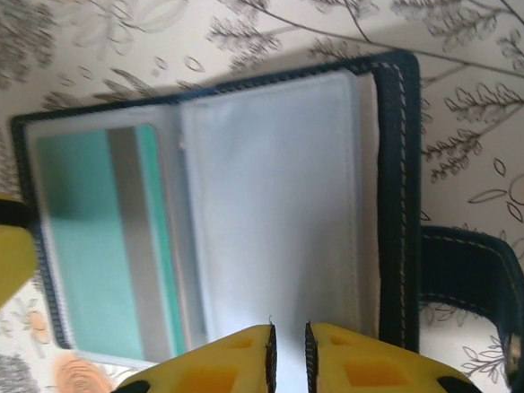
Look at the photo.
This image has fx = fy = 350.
Q1. Was the camera aimed too far left to have the teal card at (83, 242) centred?
1) no
2) yes
A1. 1

Q2. If this image were spun half a turn, would the gripper appear right of the teal card at (83, 242)?
1) no
2) yes
A2. 1

